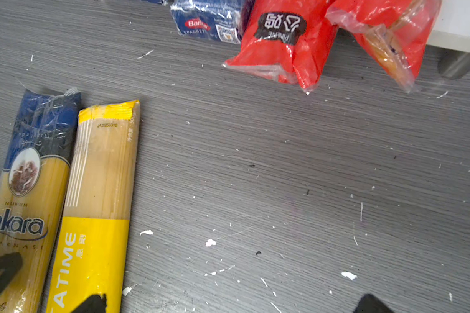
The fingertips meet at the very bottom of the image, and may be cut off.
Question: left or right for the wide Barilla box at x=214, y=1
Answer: Left

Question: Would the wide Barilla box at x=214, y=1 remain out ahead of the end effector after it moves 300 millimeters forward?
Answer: Nope

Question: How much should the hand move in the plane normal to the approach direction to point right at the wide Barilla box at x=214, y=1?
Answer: Left: 12 millimeters; up: 100 millimeters

